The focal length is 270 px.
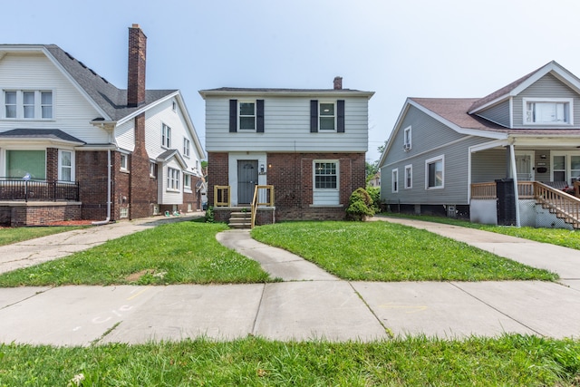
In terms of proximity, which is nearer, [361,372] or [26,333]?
[361,372]

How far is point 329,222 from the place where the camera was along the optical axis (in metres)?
11.0

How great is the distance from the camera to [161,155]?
16672 millimetres

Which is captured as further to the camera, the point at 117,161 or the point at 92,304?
the point at 117,161

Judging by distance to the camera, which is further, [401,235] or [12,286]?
[401,235]

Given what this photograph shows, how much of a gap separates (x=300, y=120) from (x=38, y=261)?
1006cm

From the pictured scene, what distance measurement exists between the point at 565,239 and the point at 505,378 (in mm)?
7624

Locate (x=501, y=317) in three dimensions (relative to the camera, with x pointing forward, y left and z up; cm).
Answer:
(278, -218, -128)

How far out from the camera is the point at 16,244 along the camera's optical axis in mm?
6945

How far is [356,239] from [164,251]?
4.33 m

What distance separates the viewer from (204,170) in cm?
5144

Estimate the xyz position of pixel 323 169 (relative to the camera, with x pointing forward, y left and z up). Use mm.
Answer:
(12477, -1529, 1089)

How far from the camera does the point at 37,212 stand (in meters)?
10.6

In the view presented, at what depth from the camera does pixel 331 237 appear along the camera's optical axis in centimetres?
712

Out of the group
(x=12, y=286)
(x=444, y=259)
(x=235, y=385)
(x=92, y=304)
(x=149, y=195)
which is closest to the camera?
(x=235, y=385)

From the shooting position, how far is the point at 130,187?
13477mm

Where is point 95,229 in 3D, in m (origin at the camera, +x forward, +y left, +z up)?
(9.76, 7.03, -1.31)

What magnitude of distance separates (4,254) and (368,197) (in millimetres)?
11429

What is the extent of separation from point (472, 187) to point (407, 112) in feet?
27.1

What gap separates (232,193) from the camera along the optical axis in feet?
39.9

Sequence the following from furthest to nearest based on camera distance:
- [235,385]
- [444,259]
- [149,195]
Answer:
[149,195] → [444,259] → [235,385]

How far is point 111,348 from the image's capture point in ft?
7.25

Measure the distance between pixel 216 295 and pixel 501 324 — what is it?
10.3ft
